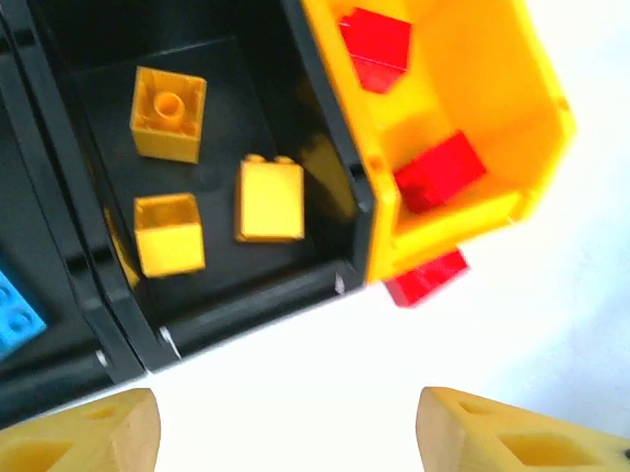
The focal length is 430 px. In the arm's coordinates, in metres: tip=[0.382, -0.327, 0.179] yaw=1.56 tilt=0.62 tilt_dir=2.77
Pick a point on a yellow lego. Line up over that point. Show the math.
Yellow lego: pixel (168, 98)
Going straight down, the gripper lands at: (219, 347)
Gap right in the image ≈ -0.030 m
Gap up in the image ≈ 0.125 m
Image right, in the arm's axes = (cos(yaw), sin(yaw)) = (cos(1.56), sin(1.56)) = (0.011, 1.000)
Image up, in the arm's axes = (-sin(yaw), cos(yaw)) = (-1.000, 0.011)
Move = gap right × image right + gap up × image up = -0.030 × (0.011, 1.000) + 0.125 × (-1.000, 0.011) = (-0.125, -0.029) m
Target = tip + move = (0.382, -0.327) + (-0.125, -0.029) = (0.257, -0.356) m
Length of the move = √((-0.125)² + (-0.029)²) = 0.128 m
Lined up before the move (within 0.02 m)? 0.128 ≥ 0.02, so no
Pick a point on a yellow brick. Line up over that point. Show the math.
Yellow brick: pixel (271, 186)
Going straight down, the gripper lands at: (219, 347)
Gap right in the image ≈ 0.022 m
Gap up in the image ≈ 0.085 m
Image right, in the arm's axes = (cos(yaw), sin(yaw)) = (cos(1.56), sin(1.56)) = (0.011, 1.000)
Image up, in the arm's axes = (-sin(yaw), cos(yaw)) = (-1.000, 0.011)
Move = gap right × image right + gap up × image up = 0.022 × (0.011, 1.000) + 0.085 × (-1.000, 0.011) = (-0.085, 0.023) m
Target = tip + move = (0.382, -0.327) + (-0.085, 0.023) = (0.297, -0.304) m
Length of the move = √((-0.085)² + 0.023²) = 0.088 m
Lined up before the move (within 0.02 m)? 0.088 ≥ 0.02, so no
